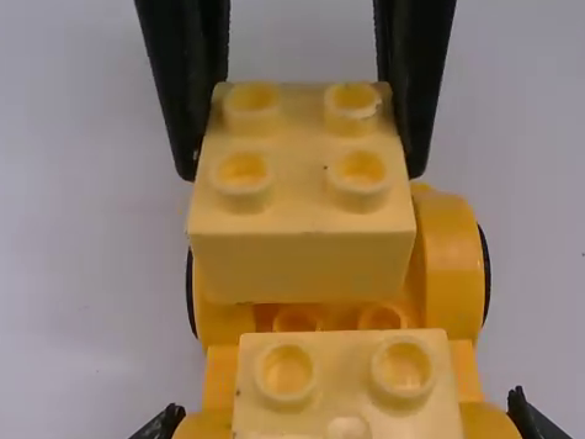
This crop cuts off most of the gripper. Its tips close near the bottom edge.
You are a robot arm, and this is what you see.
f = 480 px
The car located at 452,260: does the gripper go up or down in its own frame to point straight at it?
Up.
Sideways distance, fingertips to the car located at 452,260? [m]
0.02 m right.
